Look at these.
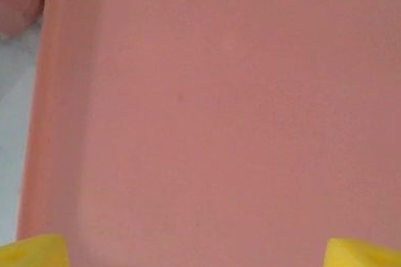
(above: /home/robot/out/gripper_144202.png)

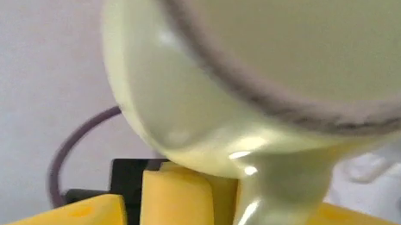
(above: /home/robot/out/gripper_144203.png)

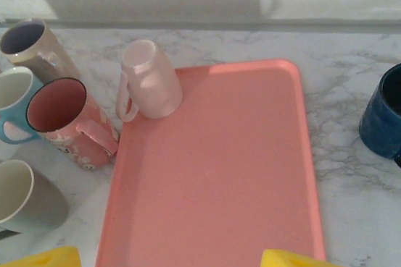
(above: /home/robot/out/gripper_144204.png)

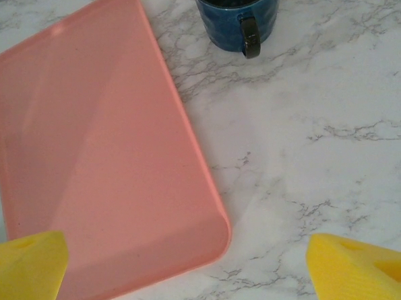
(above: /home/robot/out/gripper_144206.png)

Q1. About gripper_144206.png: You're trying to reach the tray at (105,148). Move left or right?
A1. left

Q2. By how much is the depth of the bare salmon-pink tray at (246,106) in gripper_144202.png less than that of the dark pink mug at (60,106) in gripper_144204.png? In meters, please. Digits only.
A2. 0.154

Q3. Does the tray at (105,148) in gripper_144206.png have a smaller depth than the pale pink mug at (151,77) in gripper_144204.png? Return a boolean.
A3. true

